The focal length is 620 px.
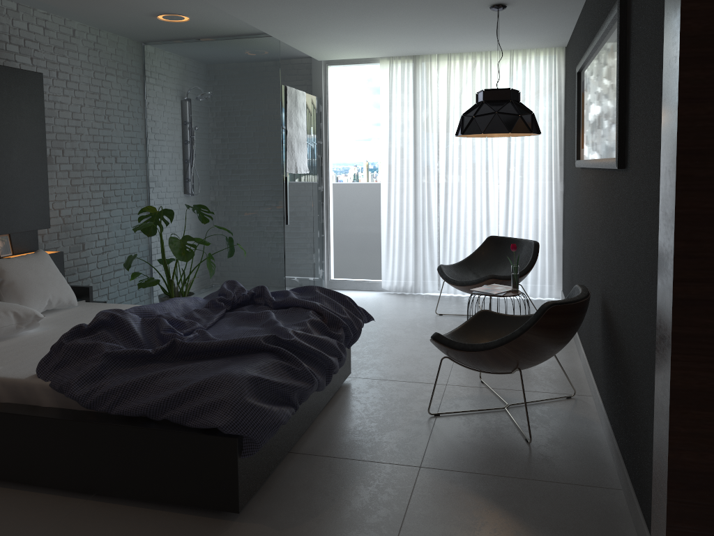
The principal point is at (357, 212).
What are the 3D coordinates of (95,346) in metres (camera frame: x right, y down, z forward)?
(-1.16, 0.60, 2.75)

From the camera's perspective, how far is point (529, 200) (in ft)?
20.3

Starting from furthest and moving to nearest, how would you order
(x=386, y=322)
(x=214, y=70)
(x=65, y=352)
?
(x=214, y=70), (x=386, y=322), (x=65, y=352)

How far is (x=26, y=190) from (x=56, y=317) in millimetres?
992

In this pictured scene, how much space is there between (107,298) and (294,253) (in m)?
1.71

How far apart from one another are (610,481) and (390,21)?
3.51 meters

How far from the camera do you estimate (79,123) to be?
5035mm

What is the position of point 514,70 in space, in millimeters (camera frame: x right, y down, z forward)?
(1571, -1419, 6154)

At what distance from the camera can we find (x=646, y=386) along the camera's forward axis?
2.17 metres

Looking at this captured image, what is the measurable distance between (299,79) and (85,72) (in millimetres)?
2382

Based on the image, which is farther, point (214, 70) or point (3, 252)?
point (214, 70)

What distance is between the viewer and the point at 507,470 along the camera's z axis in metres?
2.75

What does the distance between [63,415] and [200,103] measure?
12.2 feet

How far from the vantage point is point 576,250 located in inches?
185

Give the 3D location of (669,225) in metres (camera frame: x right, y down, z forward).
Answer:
(0.50, 0.02, 0.99)

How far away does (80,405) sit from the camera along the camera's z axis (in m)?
2.63

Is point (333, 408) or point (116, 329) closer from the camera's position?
point (116, 329)

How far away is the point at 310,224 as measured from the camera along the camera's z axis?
6.38 meters

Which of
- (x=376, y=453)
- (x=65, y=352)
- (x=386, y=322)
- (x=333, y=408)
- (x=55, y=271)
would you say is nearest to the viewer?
(x=65, y=352)

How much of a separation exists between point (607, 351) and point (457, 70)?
12.7ft

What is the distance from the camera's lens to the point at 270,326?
10.2 ft

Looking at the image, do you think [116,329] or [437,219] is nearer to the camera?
[116,329]

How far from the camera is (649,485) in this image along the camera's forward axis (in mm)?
2111
